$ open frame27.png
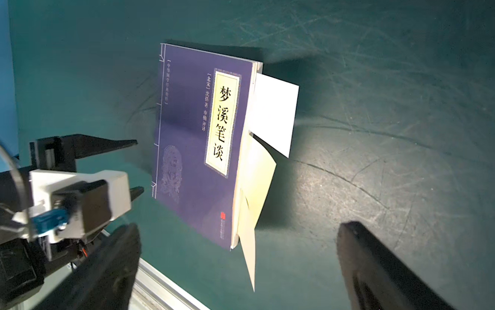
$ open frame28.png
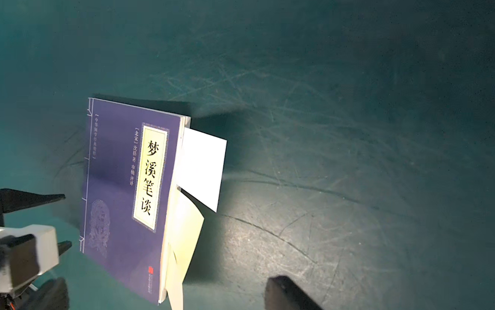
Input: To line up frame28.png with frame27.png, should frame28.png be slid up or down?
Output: up
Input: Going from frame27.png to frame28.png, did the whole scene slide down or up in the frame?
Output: down
